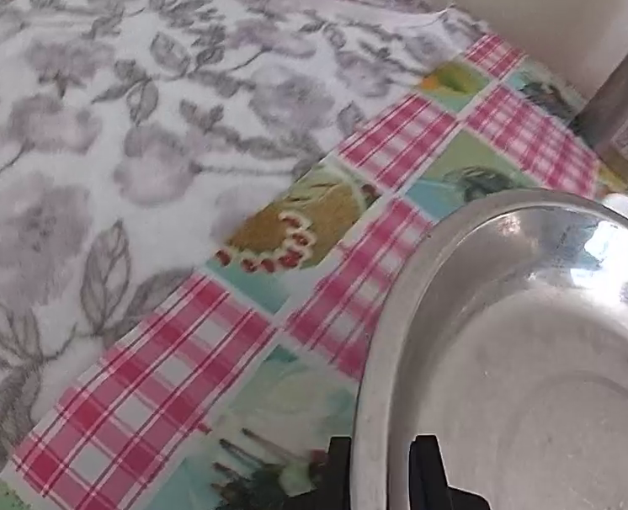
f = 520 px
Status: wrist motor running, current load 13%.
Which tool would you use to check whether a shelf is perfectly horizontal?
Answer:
A spirit level
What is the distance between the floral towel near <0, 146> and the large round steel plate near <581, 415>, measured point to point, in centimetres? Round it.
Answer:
32 cm.
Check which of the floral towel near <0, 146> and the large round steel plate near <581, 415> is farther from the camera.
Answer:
The floral towel.
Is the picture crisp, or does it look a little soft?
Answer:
A little soft
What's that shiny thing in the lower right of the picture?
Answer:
A round metal dish
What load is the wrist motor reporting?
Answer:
The wrist motor is reporting a load of 13%.
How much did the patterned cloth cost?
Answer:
Can't tell from a photo
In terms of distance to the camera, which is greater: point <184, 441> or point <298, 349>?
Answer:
Point <298, 349>.
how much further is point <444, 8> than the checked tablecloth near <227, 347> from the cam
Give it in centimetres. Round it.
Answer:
29 cm.
